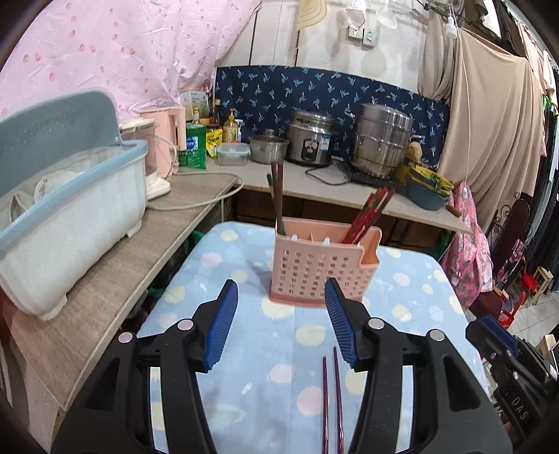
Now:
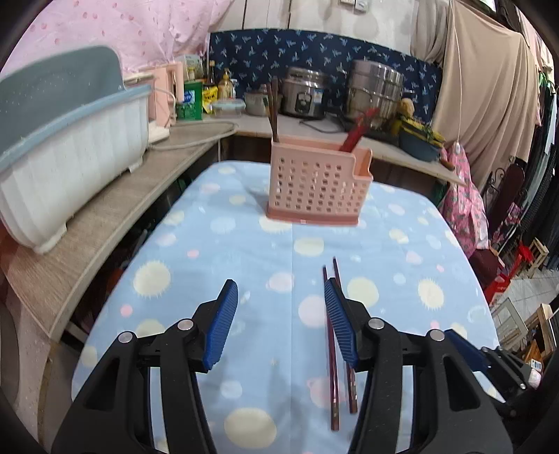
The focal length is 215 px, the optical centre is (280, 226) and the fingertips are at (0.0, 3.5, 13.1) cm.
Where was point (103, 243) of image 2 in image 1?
[106, 328]
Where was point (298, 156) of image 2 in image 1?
[303, 249]
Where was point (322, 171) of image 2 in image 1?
[328, 262]
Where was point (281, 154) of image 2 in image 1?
[285, 246]
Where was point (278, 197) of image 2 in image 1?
[281, 284]
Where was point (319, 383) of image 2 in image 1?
out of view
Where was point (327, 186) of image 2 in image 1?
[332, 275]
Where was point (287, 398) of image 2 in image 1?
out of view
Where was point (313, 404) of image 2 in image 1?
out of view
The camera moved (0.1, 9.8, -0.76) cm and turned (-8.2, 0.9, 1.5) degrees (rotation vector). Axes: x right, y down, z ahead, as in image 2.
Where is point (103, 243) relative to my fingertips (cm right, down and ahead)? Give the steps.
Match in image 1: (106, 328)
Lens distortion: too large to triangulate
Estimated depth ≈ 22.9 cm
Right of the camera ≈ -25.1 cm
Down from the camera ≈ 2.4 cm
Offset = (right, down, depth) - fingertips = (-25.1, 2.4, 22.9) - (0.0, 3.5, 13.1) = (-25.1, -1.1, 9.8) cm
Between the fingers? no
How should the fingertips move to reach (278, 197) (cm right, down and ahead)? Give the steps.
Match in image 1: (281, 284)
Lens distortion: small
With the camera's turn undone = (281, 284) rotated by (8.2, -0.9, -1.5) degrees = (279, 252)
Shift in y = 252 - 197 = 55 px
Pixels from centre = 252 - 226 = 26 px
Depth = (focal length * move down - pixels from centre * move ahead) / shift = (215 * 9.8 - 26 * (-0.76)) / 55 = (2107 - (-19.76)) / 55 = 2126.76 / 55 = 38.7 cm
Right of the camera = (x - centre x) * depth / focal length = (278 - 280) * 38.7 / 215 = -0.4 cm
Down from the camera = (y - centre y) * depth / focal length = (197 - 226) * 38.7 / 215 = -5.2 cm
Offset = (right, down, depth) - fingertips = (-0.4, -5.2, 38.7) - (0.0, 3.5, 13.1) = (-0.4, -8.7, 25.6) cm
Between the fingers? no
